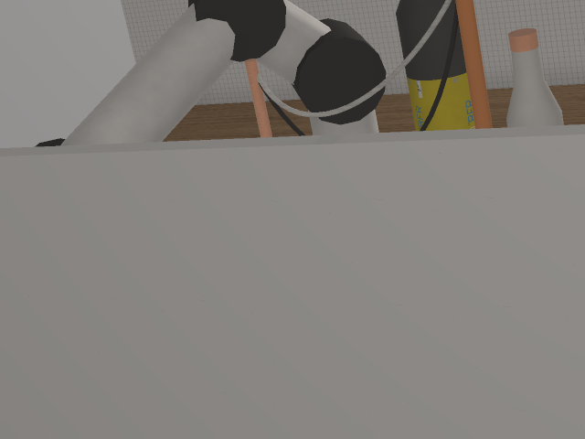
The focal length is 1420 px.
The spot at pixel (565,113) and the spot at pixel (344,191): which one is nearer to the camera? Reply in plain English.
For the spot at pixel (565,113) versus the spot at pixel (344,191), closer to the camera is the spot at pixel (344,191).
The spot at pixel (511,105) and the spot at pixel (422,338): which one is nearer to the camera? Reply in plain English.
For the spot at pixel (511,105) versus the spot at pixel (422,338), closer to the camera is the spot at pixel (422,338).
Where along the depth axis is the spot at pixel (456,310), counting from the camera? Reply in plain English.
The distance from the camera to the spot at pixel (456,310) is 1.04 metres.
what depth is the spot at pixel (66,175) at
Reply in plain English.
Relative to the camera, the spot at pixel (66,175) sits at a depth of 1.14 metres.
How far into the scene is the spot at pixel (338,383), counting from the camera? Reply in plain English.
The spot at pixel (338,383) has a depth from the camera of 1.11 metres.
What's the spatial distance between the spot at pixel (338,383) and the spot at pixel (511,105)? Reply in plain English.
As the crow flies, the spot at pixel (338,383) to the spot at pixel (511,105) is 0.52 metres.
Tell me the distance between the spot at pixel (66,175) and the spot at pixel (422,338). Reply in plain English.
The distance separating the spot at pixel (66,175) and the spot at pixel (422,338) is roughly 0.32 metres.
